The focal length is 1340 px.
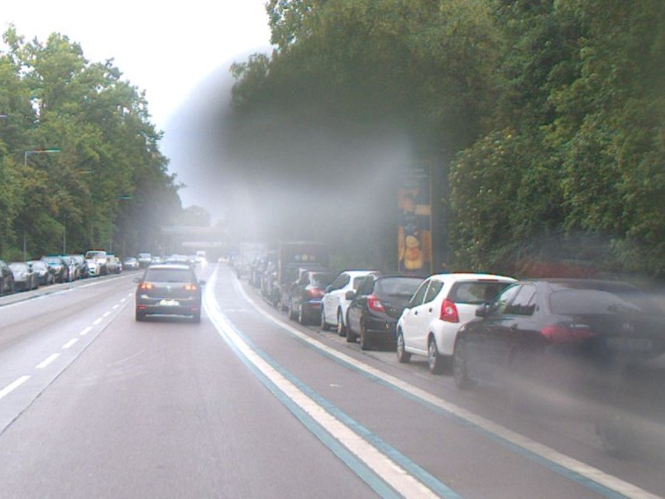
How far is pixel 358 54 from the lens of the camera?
137 ft

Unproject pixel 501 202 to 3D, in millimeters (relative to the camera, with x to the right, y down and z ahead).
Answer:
(6240, -1665, 50994)

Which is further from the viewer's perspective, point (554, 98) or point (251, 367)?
point (554, 98)

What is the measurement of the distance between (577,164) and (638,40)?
3.44 m

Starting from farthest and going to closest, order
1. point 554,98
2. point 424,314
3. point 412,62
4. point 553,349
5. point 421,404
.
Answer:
point 412,62
point 554,98
point 424,314
point 421,404
point 553,349

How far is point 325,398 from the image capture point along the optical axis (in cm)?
1579

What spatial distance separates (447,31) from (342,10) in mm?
3433

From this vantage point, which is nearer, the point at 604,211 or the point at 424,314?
the point at 424,314

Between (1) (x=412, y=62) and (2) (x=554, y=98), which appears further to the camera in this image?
(1) (x=412, y=62)

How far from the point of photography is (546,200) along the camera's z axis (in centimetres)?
4013

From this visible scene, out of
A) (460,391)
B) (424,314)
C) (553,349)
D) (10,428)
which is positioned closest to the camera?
(10,428)

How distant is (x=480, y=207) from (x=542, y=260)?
8566 mm

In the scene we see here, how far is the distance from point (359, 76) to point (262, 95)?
317cm

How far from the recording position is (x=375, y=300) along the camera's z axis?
85.5ft

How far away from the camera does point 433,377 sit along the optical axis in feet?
64.5

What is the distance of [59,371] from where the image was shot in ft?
60.9

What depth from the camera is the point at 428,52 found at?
4195cm

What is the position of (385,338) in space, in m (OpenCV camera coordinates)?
(1.02, 1.65, 26.52)

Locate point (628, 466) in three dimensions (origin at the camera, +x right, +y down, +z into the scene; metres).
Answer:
(2.37, 1.67, 11.18)

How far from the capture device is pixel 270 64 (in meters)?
43.9

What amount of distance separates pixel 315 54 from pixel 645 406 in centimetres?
3196

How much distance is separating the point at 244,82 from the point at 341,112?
12.2 ft

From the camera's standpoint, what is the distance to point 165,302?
1324 inches
